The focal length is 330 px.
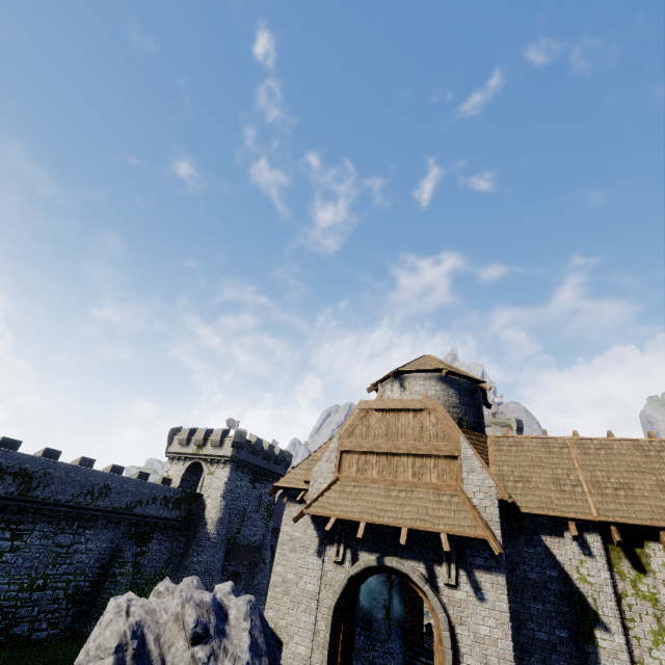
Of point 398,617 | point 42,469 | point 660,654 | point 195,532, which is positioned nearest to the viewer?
point 660,654

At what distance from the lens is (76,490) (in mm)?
24641

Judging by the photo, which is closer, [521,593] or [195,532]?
[521,593]

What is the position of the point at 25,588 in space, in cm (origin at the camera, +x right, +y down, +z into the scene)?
(-2021, 1686, 2189)

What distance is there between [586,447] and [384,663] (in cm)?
1307

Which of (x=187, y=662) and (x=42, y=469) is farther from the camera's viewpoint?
(x=42, y=469)

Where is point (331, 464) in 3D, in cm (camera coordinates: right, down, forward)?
(-2, 500, 1254)

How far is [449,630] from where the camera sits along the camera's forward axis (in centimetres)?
870

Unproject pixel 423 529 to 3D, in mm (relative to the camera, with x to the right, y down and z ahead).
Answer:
(2628, 5691, 9609)

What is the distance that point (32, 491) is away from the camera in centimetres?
2234

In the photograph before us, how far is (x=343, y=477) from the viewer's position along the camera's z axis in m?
12.1

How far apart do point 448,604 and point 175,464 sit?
37.5 m

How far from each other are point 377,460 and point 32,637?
92.8 feet

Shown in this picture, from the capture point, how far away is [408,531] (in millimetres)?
9922

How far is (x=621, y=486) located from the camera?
11.4 metres

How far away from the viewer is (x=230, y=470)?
35469 millimetres

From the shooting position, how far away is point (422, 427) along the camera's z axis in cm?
1202

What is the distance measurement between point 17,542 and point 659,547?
33.5 meters

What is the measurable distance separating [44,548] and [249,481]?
1835 centimetres

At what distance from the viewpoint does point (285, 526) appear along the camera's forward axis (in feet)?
49.5

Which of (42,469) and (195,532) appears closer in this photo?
(42,469)

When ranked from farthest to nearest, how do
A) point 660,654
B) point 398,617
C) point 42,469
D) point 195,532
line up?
point 195,532, point 42,469, point 398,617, point 660,654

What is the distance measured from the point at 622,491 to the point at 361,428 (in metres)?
8.99
